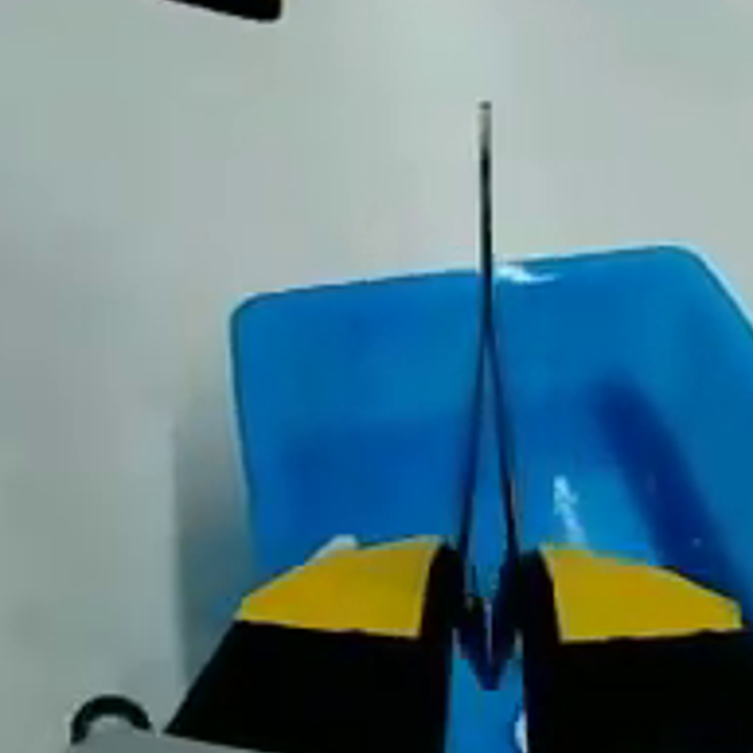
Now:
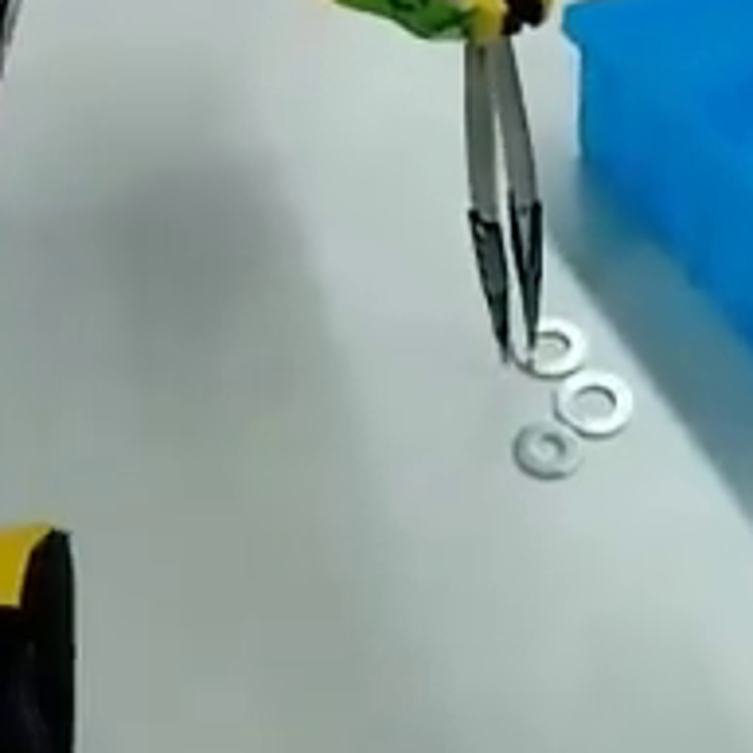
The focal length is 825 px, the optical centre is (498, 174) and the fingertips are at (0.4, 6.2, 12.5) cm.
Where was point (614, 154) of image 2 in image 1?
[260, 500]
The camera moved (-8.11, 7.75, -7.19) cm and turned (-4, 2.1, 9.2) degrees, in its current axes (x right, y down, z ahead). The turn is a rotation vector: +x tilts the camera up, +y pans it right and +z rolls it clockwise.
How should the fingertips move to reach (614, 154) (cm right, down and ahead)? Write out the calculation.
Same point in image 1: (260, 500)
Lens distortion: noticeable, but triangulation still works here
With the camera's turn undone = (260, 500) rotated by (4, -2.1, -9.2) degrees = (284, 473)
Parallax in x = 284 - 614 = -330 px
Pixels from centre = 284 - 498 = -214 px
Depth = (focal length × move right - pixels from centre × move ahead) / parallax = (825 × (-8.11) - (-214) × (-7.19)) / (-330) = (-6690.75 - 1538.66) / (-330) = -8229.41 / (-330) = 24.9 cm
Right of the camera = (x - centre x) × depth / focal length = (614 - 498) × 24.9 / 825 = 3.5 cm
Down from the camera = (y - centre y) × depth / focal length = (154 - 174) × 24.9 / 825 = -0.6 cm
From the fingertips = (right, down, depth) - fingertips = (3.5, -0.6, 24.9) - (0.4, 6.2, 12.5) = (3.1, -6.8, 12.4) cm
Would the fingertips close on that exact spot? no
